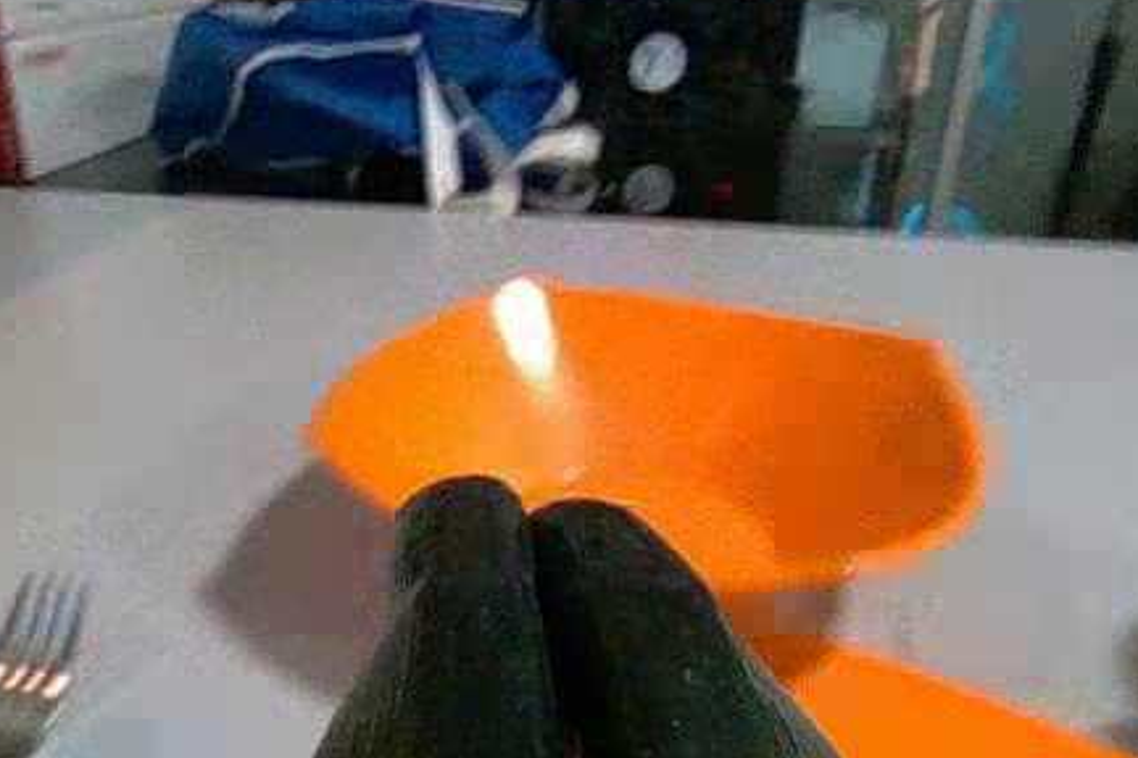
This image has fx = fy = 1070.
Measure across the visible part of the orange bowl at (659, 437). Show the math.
Physical span ≈ 18.1 cm
Endpoints: (335, 385), (980, 490)
Span in the image = √((980 - 335)² + (490 - 385)²) = 653 px
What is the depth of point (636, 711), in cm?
6.6
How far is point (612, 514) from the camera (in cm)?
9.3
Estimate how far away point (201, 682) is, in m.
0.29
